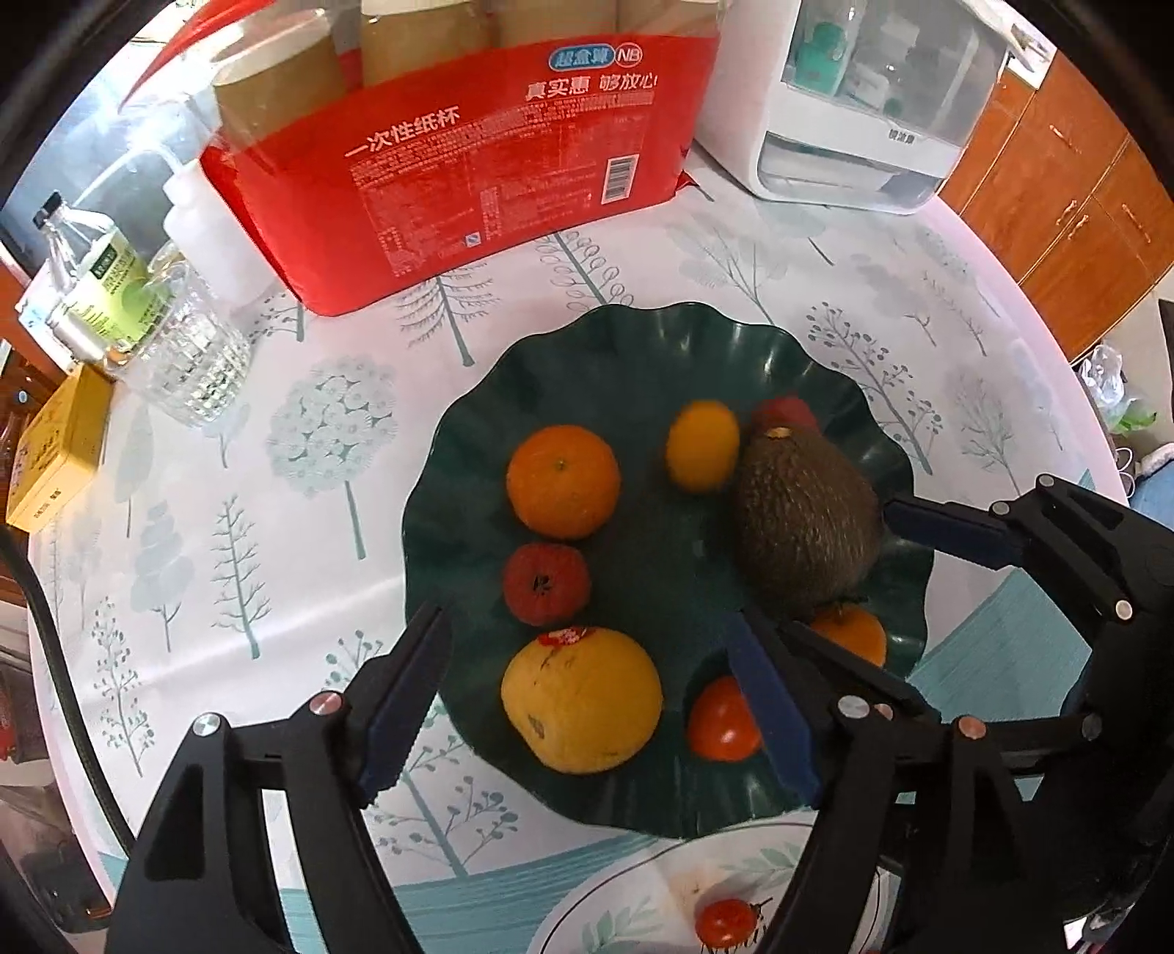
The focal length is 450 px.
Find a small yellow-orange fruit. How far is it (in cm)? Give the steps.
Pixel: (703, 445)
Edge pixels: (697, 492), (707, 400)
Size in the image = √((707 - 697)² + (492 - 400)²) = 93 px
True size ≈ 3.8 cm
Distance from the camera = focal length × true size / size in the image = 450 × 3.8 / 93 = 18.4 cm
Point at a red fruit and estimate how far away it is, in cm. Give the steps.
Pixel: (545, 584)
Edge pixels: (502, 585), (591, 585)
Size in the image = 591 - 502 = 89 px
True size ≈ 3.3 cm
Distance from the camera = focal length × true size / size in the image = 450 × 3.3 / 89 = 16.7 cm
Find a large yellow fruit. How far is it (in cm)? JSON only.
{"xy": [582, 698], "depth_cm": 13.0}
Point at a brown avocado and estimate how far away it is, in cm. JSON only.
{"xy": [804, 523], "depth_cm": 14.8}
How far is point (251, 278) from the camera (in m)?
0.238
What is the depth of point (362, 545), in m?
0.197
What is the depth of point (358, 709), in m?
0.073
